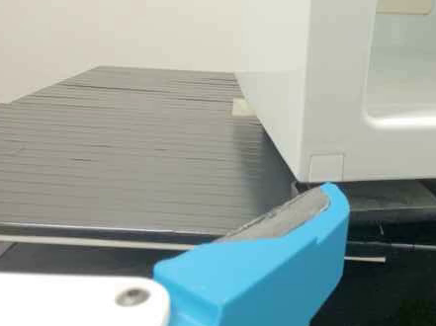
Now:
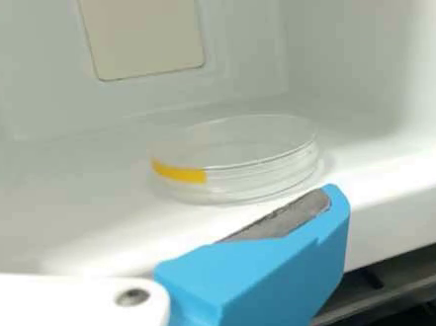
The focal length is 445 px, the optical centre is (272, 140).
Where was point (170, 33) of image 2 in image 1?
out of view
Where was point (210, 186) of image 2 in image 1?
out of view
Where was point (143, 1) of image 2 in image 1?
out of view
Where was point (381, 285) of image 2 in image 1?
out of view
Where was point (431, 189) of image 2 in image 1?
out of view
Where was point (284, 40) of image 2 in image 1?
out of view
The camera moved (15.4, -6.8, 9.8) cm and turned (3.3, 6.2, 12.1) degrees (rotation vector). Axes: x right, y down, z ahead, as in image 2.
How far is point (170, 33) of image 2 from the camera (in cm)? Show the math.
Match in image 1: out of view, so can't triangulate
Estimated depth: about 40.7 cm
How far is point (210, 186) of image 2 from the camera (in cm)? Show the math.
Match in image 1: out of view, so can't triangulate
Estimated depth: about 19.8 cm
